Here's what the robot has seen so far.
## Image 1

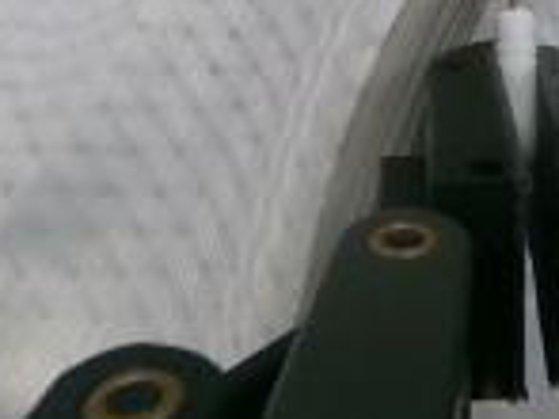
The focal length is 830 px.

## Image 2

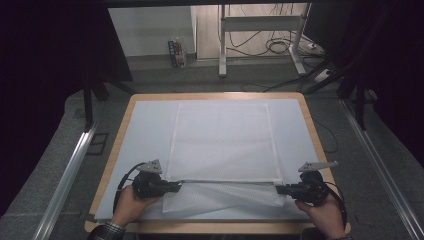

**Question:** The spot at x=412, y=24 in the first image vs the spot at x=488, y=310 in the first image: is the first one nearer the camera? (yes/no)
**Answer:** no

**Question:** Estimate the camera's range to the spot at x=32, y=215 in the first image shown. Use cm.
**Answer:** roughly 14.3 centimetres

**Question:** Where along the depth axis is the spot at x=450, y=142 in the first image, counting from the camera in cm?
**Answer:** roughly 9.2 centimetres

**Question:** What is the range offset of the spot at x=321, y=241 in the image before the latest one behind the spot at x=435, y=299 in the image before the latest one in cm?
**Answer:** roughly 6.4 centimetres

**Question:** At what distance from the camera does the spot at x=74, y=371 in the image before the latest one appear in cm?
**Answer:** roughly 6.8 centimetres

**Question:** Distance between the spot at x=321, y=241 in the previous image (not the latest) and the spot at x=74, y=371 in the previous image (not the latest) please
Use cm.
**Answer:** roughly 6.9 centimetres

